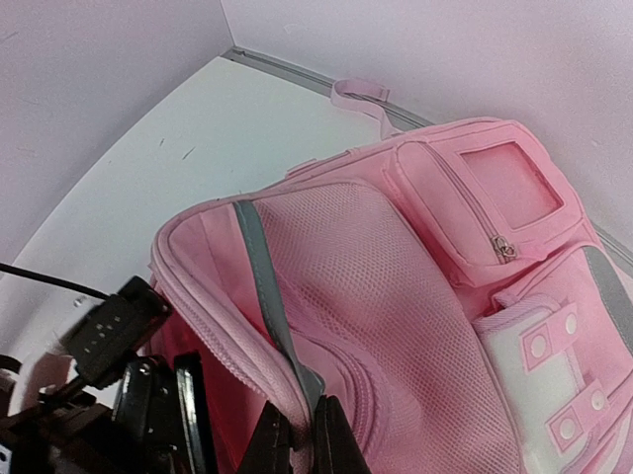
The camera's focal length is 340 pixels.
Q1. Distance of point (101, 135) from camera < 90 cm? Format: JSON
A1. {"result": true}

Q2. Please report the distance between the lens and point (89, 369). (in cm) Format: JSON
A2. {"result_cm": 11.5}

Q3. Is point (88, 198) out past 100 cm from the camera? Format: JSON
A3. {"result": false}

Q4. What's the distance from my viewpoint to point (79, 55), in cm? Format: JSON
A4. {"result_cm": 37.3}

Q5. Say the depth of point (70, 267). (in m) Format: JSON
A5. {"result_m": 0.396}

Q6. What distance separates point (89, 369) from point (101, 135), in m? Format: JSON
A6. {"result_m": 0.507}

